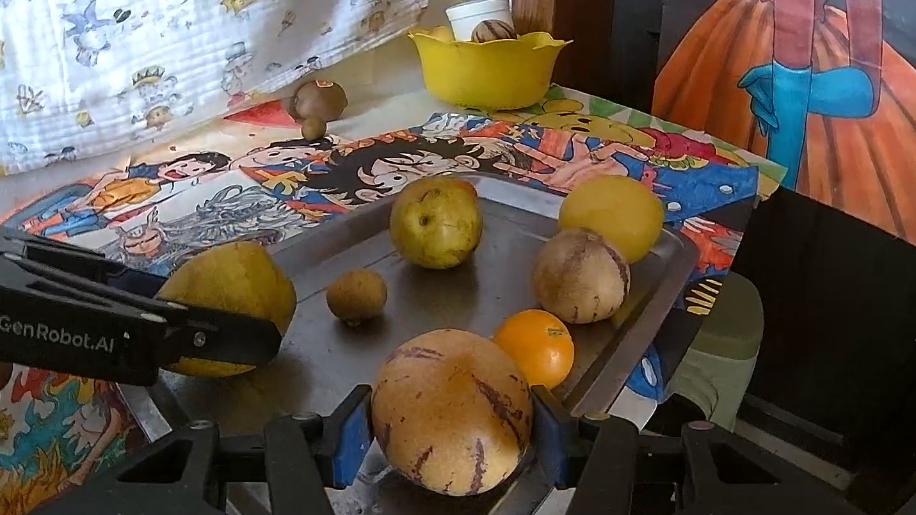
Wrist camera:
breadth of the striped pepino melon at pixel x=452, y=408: 0.04 m
